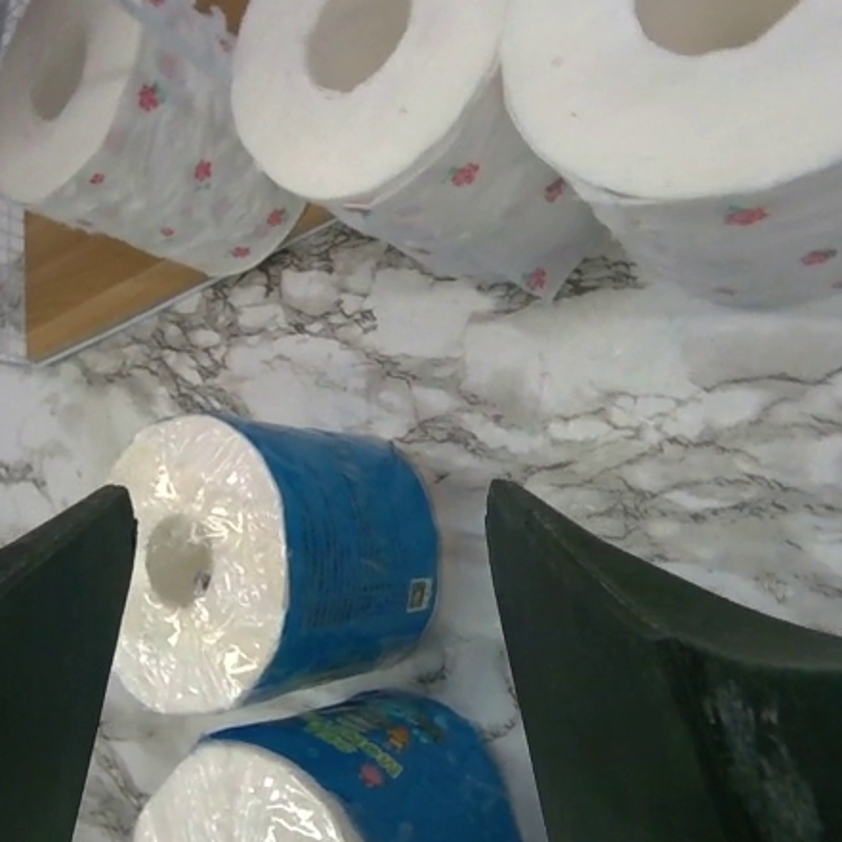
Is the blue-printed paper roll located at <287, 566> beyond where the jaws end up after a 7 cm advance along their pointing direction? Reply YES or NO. NO
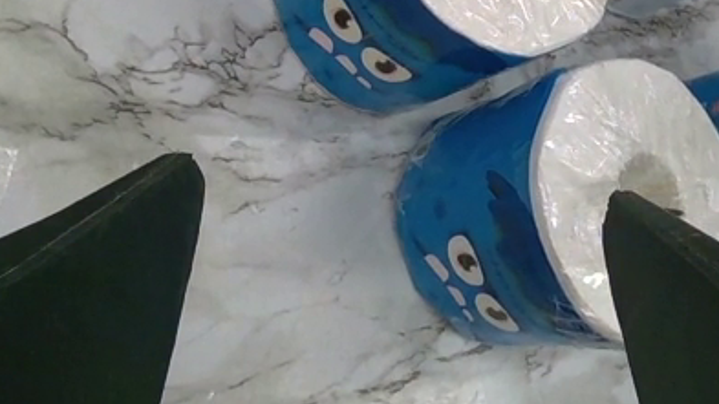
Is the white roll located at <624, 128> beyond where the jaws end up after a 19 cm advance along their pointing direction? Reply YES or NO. NO
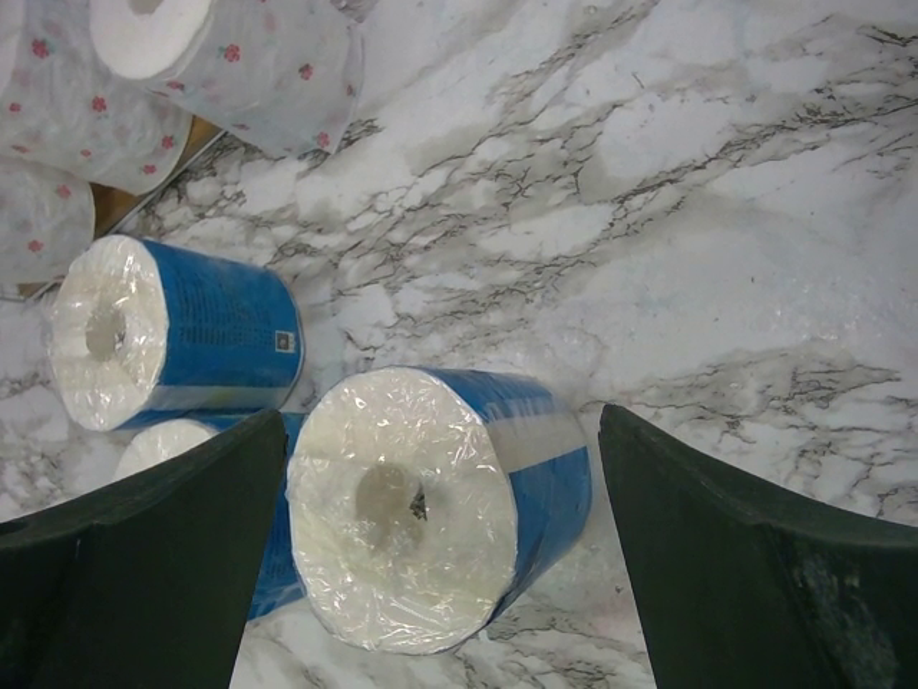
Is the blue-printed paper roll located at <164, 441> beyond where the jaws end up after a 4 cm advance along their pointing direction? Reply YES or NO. YES
